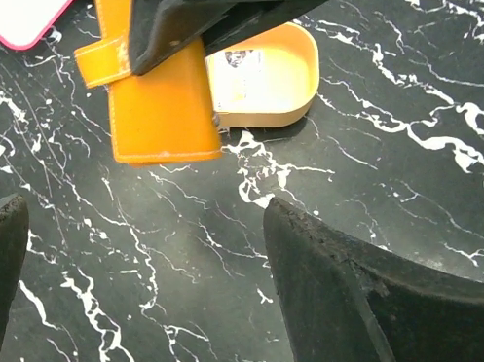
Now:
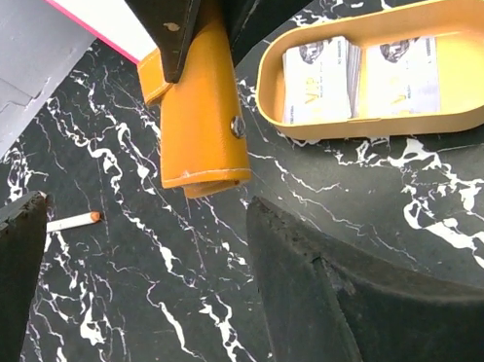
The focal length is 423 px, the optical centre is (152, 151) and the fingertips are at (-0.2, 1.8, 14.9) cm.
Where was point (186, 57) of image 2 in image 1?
[163, 61]
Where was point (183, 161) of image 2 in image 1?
[160, 143]
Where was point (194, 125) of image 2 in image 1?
[170, 114]
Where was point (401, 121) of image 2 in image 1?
[239, 115]
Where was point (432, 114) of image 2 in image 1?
[262, 112]
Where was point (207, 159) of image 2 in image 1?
[190, 143]
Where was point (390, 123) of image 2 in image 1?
[233, 116]
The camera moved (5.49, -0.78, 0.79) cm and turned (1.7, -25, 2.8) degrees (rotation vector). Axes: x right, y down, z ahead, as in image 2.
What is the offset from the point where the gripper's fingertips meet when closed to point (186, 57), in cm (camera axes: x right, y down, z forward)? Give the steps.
Same point in image 1: (163, 61)
Lens distortion: small
With the camera's turn undone = (163, 61) rotated by (-1.7, 25, -2.8) degrees = (357, 59)
Parallax in x = 357 − 186 = 171 px
Pixels from centre = 357 − 152 = 205 px
Depth = (focal length × move right − pixels from centre × move ahead) ÷ parallax = (423 × 5.49 − 205 × 0.79) ÷ 171 = (2322.27 − 161.95) ÷ 171 = 2160.32 ÷ 171 = 12.6 cm
Right of the camera = (x − centre x) × depth ÷ focal length = (186 − 152) × 12.6 ÷ 423 = 1.0 cm
Down from the camera = (y − centre y) × depth ÷ focal length = (57 − 151) × 12.6 ÷ 423 = -2.8 cm
Offset = (right, down, depth) − fingertips = (1.0, -2.8, 12.6) − (-0.2, 1.8, 14.9) = (1.2, -4.6, -2.3) cm
Is that point where the fingertips would close? no
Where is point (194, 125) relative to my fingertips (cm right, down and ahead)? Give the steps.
Same point in image 1: (170, 114)
Lens distortion: small
With the camera's turn undone = (170, 114) rotated by (-1.7, 25, -2.8) degrees = (369, 117)
Parallax in x = 369 − 194 = 175 px
Pixels from centre = 369 − 152 = 217 px
Depth = (focal length × move right − pixels from centre × move ahead) ÷ parallax = (423 × 5.49 − 217 × 0.79) ÷ 175 = (2322.27 − 171.43) ÷ 175 = 2150.84 ÷ 175 = 12.3 cm
Right of the camera = (x − centre x) × depth ÷ focal length = (194 − 152) × 12.3 ÷ 423 = 1.2 cm
Down from the camera = (y − centre y) × depth ÷ focal length = (125 − 151) × 12.3 ÷ 423 = -0.8 cm
Offset = (right, down, depth) − fingertips = (1.2, -0.8, 12.3) − (-0.2, 1.8, 14.9) = (1.4, -2.6, -2.6) cm
Is that point where the fingertips would close? no
